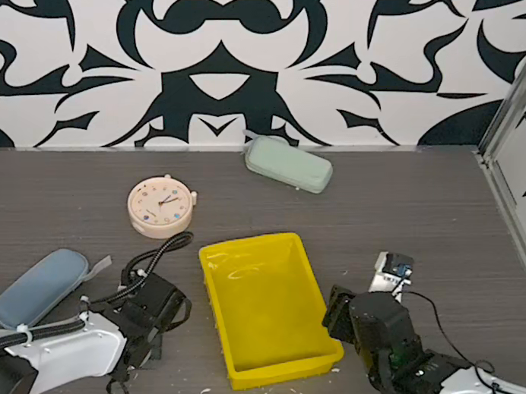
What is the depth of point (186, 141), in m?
1.270
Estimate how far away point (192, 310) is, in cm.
79.1
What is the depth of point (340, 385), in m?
0.906
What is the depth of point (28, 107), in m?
1.198
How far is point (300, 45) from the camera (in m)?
1.093
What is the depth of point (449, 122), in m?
1.232
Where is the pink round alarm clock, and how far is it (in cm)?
(160, 207), 110.7 cm
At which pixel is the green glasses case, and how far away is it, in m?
(308, 172), 1.168 m
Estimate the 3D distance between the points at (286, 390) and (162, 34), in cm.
66.6
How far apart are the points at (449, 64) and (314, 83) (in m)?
0.264
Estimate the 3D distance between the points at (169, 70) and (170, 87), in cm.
3.9
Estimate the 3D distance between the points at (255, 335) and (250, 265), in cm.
14.1
